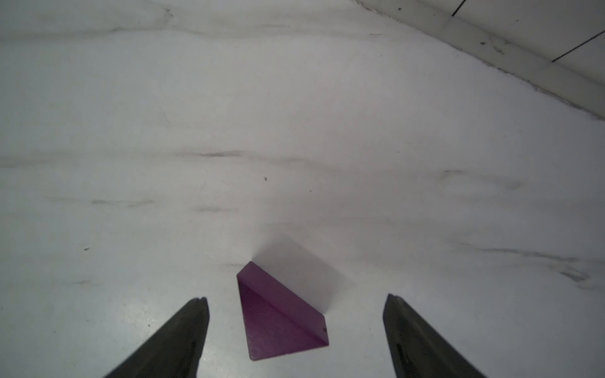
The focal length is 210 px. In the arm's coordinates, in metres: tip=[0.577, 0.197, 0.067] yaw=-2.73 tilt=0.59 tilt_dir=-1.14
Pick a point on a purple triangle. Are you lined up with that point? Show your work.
Purple triangle: pixel (278, 320)
Going straight down, the gripper lands at: (298, 281)
Offset right in the image ≈ -0.010 m
Offset up in the image ≈ -0.011 m
Image right, in the arm's axes = (cos(yaw), sin(yaw)) = (cos(-2.73), sin(-2.73)) = (-0.916, -0.400)
Image up, in the arm's axes = (-sin(yaw), cos(yaw)) = (0.400, -0.916)
Move = offset right * image right + offset up * image up = -0.010 * (-0.916, -0.400) + (-0.011) * (0.400, -0.916) = (0.005, 0.014) m
Target = tip + move = (0.577, 0.197) + (0.005, 0.014) = (0.582, 0.211) m
Length of the move = sqrt(0.005^2 + 0.014^2) = 0.015 m
Lined up (within 0.02 m)? 0.015 < 0.02, so yes
